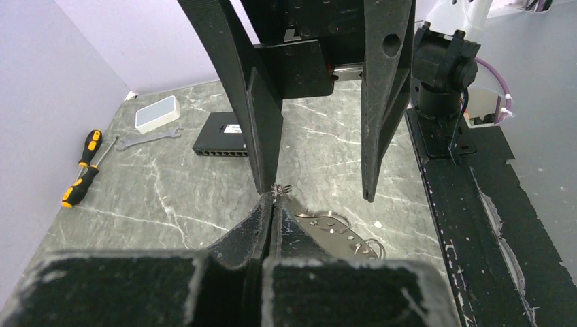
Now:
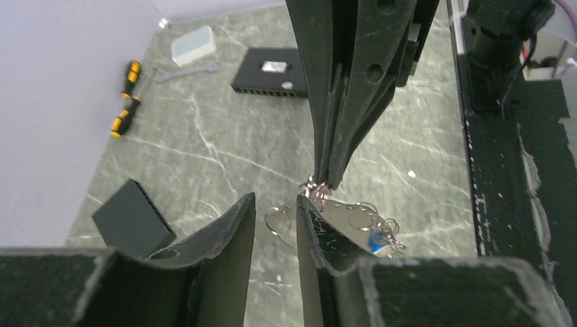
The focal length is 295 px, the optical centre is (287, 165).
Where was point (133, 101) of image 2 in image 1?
[89, 169]
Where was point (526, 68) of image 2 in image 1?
[467, 117]
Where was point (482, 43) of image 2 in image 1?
[424, 97]
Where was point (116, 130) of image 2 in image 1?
[66, 200]
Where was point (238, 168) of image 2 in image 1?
[198, 232]
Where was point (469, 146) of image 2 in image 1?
[430, 192]
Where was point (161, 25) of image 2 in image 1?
[128, 98]
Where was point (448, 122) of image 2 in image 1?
[407, 171]
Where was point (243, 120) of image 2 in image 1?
[205, 182]
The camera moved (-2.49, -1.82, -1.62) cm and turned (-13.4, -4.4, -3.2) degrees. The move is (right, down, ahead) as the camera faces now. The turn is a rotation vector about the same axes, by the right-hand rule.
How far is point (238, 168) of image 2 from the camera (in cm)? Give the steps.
Match in image 1: (198, 232)
Lens distortion: small
Without the rotation = (198, 232) rotated by (13.4, 4.4, 3.2) degrees = (222, 157)
Disparity in x = 222 - 238 = -16 px
Pixels from centre = 222 - 287 = -65 px
Depth = (focal length × move right - pixels from centre × move ahead) / disparity = (295 × (-2.49) - (-65) × (-1.62)) / (-16) = (-734.55 - 105.3) / (-16) = -839.85 / (-16) = 52.5 cm
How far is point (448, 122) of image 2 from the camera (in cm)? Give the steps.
Match in image 1: (407, 171)
Lens distortion: small
Without the rotation = (407, 171) rotated by (13.4, 4.4, 3.2) degrees = (439, 108)
Disparity in y = 108 - 122 = -14 px
Pixels from centre = 108 - 165 = -57 px
Depth = (focal length × move down - pixels from centre × move ahead) / disparity = (295 × (-1.82) - (-57) × (-1.62)) / (-14) = (-536.9 - 92.34) / (-14) = -629.24 / (-14) = 44.9 cm
